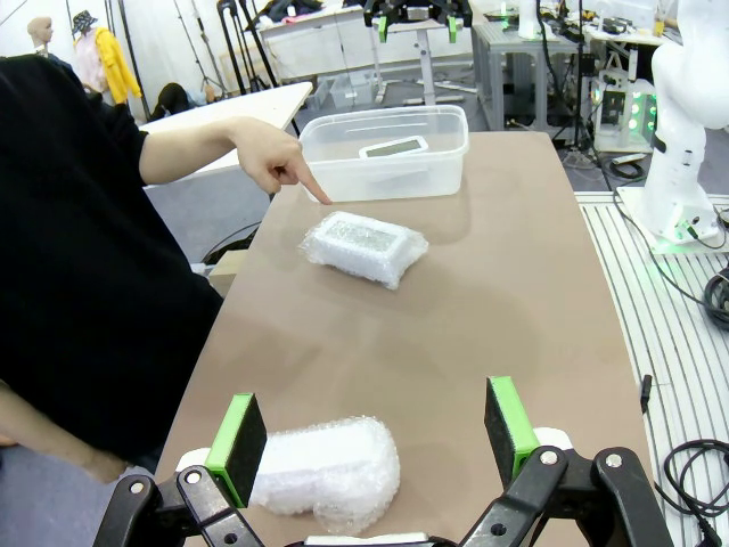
Input: I want to know how far point (275, 259) is from the camera.
Output: 27.6 in
Input: Please tell me the depth of point (640, 302) as seen from the camera.
Output: 25.6 in
Input: Which of these is closer to the viewer: point (138, 290) or point (400, 100)?
Output: point (138, 290)
Input: If I'm looking through this camera, how far away is point (461, 394)?
Output: 18.4 in
